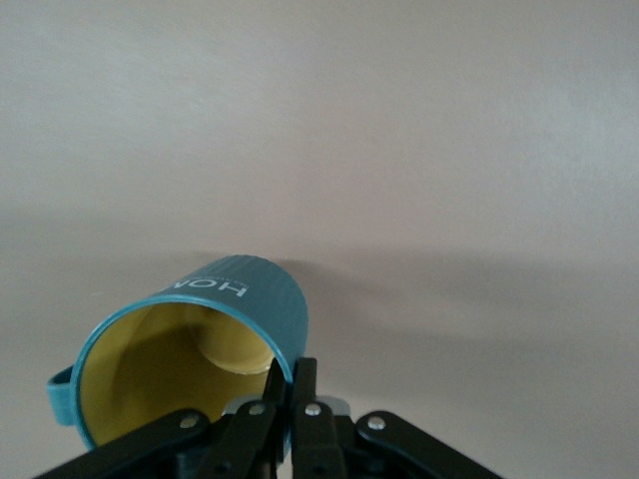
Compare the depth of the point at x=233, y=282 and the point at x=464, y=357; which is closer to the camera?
The point at x=233, y=282
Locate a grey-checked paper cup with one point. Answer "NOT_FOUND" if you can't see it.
NOT_FOUND
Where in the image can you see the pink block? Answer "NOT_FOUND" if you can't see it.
NOT_FOUND
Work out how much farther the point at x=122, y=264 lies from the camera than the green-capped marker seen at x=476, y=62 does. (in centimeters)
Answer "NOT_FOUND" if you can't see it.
NOT_FOUND
